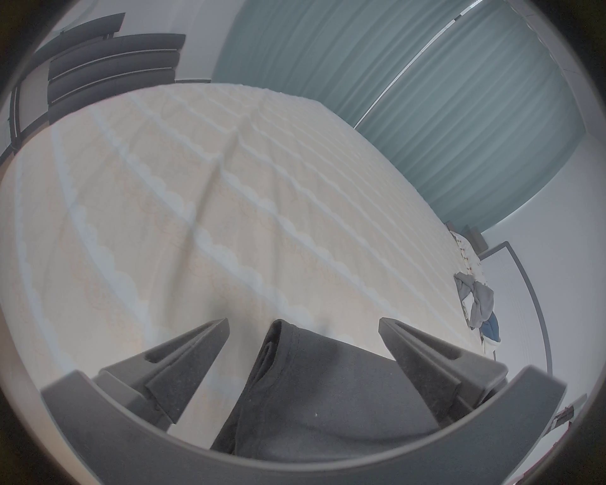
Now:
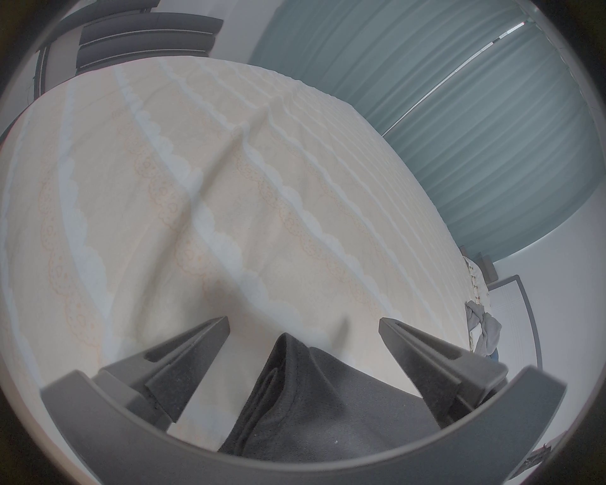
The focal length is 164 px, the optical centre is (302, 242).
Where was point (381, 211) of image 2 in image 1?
[350, 204]
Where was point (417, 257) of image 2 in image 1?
[392, 238]
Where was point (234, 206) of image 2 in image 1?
[224, 223]
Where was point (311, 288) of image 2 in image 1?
[291, 276]
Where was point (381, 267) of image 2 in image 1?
[352, 253]
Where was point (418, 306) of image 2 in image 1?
[396, 281]
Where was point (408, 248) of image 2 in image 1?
[381, 232]
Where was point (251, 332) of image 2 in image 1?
[250, 312]
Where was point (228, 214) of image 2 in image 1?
[220, 231]
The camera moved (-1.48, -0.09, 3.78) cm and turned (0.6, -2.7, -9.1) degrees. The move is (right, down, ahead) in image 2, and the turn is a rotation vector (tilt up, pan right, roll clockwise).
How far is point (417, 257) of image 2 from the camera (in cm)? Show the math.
Match in image 1: (392, 238)
Lens distortion: too large to triangulate
Estimated depth: about 26.6 cm
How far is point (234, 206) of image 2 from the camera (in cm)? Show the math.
Match in image 1: (224, 223)
Lens distortion: small
With the camera's turn undone = (224, 223) rotated by (-0.6, 2.7, 9.1) degrees = (237, 214)
Parallax in y = 214 - 206 = 8 px, too small to triangulate
Estimated depth: about 10.8 cm
